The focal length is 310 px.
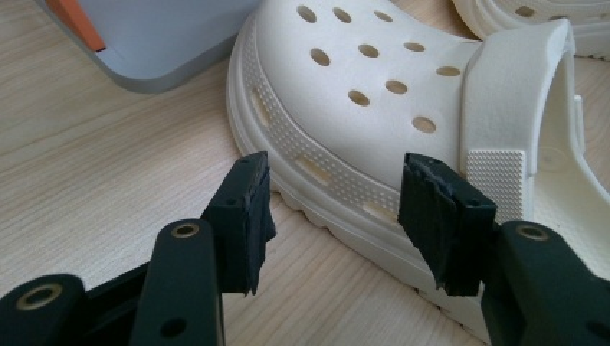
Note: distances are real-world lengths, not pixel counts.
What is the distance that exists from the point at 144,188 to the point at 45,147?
50 mm

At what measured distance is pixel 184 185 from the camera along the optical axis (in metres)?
0.16

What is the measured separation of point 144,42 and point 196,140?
0.208ft

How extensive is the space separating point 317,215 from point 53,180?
0.12m

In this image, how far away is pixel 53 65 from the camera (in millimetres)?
165

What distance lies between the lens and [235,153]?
173mm

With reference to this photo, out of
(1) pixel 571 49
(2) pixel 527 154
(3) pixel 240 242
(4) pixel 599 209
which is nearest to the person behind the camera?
(3) pixel 240 242

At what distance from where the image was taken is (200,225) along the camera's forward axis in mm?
72

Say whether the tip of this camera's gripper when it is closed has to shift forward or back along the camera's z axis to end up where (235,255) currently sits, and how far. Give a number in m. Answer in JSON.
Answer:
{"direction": "back", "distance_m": 0.036}

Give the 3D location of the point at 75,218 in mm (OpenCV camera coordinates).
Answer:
(-104, 21, 141)

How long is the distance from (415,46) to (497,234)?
10.0 cm

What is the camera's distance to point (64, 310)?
0.05m

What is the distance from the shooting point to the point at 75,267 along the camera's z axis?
134 millimetres

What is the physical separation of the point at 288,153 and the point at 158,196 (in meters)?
0.07

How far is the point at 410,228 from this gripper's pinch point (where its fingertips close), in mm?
31

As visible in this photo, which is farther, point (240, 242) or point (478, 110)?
point (478, 110)

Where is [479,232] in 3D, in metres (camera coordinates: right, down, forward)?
(0.041, 0.014, 0.073)

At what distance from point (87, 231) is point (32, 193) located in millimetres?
30

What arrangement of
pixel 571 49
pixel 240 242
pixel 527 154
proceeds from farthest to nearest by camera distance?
pixel 571 49 > pixel 527 154 > pixel 240 242

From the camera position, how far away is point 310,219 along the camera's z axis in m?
0.16

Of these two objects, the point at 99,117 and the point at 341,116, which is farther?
the point at 99,117

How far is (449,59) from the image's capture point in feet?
0.43

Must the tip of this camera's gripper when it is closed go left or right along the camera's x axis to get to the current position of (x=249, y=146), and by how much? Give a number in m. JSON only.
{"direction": "left", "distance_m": 0.038}

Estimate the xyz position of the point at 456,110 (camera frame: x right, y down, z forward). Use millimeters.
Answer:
(57, -24, 117)

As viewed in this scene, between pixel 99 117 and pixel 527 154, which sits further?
pixel 99 117

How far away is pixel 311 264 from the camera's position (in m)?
0.16

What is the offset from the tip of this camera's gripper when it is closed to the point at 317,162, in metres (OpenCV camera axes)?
(-0.005, -0.007, 0.026)
